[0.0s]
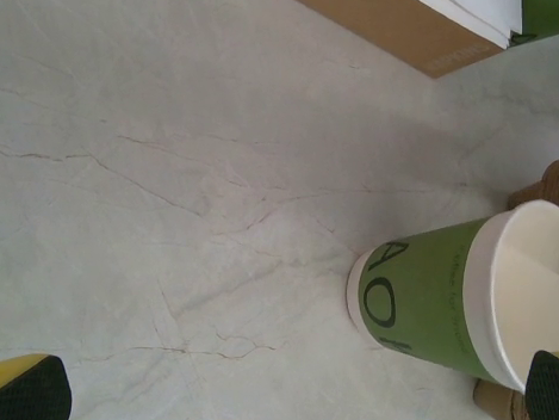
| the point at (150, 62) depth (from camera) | 232 mm |
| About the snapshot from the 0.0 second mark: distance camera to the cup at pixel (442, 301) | 208 mm |
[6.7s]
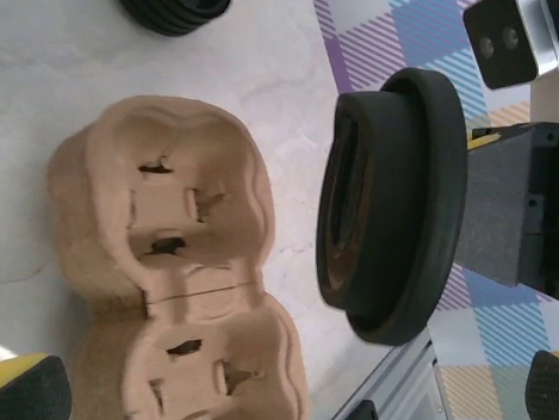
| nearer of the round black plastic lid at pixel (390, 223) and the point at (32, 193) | The round black plastic lid at pixel (390, 223) |
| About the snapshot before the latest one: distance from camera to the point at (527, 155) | 391 mm |
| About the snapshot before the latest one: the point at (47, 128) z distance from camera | 207 mm |
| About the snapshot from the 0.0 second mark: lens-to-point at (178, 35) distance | 240 mm |
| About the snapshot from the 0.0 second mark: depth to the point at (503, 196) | 370 mm |
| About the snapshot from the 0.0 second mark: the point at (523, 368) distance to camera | 186 mm |
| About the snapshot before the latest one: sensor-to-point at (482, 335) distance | 186 mm |
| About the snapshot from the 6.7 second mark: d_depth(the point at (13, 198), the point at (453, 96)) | 154 mm |
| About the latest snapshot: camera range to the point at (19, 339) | 270 mm |
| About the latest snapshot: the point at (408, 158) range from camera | 126 mm |
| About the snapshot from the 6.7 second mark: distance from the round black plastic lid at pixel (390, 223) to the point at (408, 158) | 19 mm |
